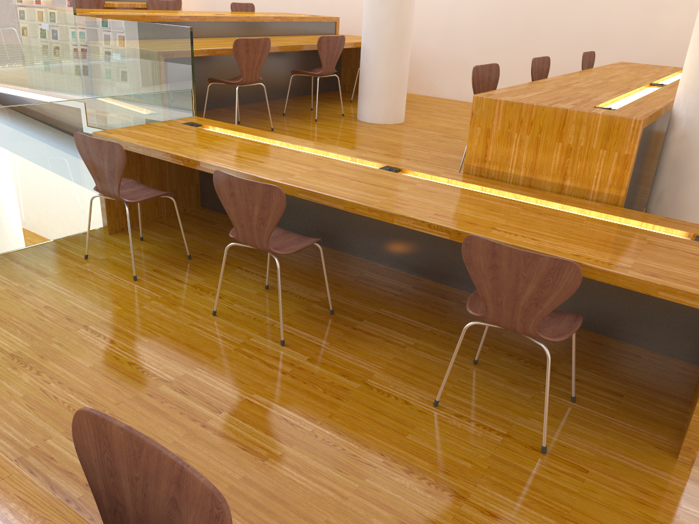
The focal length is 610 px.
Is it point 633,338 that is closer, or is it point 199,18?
point 633,338

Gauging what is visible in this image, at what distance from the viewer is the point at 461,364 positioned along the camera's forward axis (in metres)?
2.53

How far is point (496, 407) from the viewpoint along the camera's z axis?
2267mm

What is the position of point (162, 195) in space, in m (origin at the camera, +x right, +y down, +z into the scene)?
(-0.95, -0.34, 3.09)

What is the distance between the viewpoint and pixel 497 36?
20.7ft

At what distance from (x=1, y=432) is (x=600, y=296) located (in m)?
2.46

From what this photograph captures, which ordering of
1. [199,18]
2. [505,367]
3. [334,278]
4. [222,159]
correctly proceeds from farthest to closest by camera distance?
1. [199,18]
2. [334,278]
3. [222,159]
4. [505,367]

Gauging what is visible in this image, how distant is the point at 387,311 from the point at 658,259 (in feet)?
4.04

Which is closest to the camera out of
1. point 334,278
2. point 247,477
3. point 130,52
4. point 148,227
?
point 247,477

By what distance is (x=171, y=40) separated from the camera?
152 inches

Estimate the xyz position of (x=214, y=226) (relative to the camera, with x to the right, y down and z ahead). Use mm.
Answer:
(-854, -222, 3815)

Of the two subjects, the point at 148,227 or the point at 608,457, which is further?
the point at 148,227

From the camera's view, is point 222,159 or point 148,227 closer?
point 222,159

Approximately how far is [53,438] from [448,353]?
1.54m

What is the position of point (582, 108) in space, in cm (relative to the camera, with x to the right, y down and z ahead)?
(102, -67, 266)

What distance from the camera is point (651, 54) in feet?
18.3

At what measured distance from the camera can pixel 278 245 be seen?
8.64 ft

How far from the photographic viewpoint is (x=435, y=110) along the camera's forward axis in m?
6.06

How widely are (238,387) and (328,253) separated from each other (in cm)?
138

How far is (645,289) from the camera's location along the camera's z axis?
194 cm

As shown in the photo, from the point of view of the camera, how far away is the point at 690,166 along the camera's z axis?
2832 mm

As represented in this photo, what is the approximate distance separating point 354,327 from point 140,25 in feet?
8.53

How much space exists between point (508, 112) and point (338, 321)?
4.09 ft
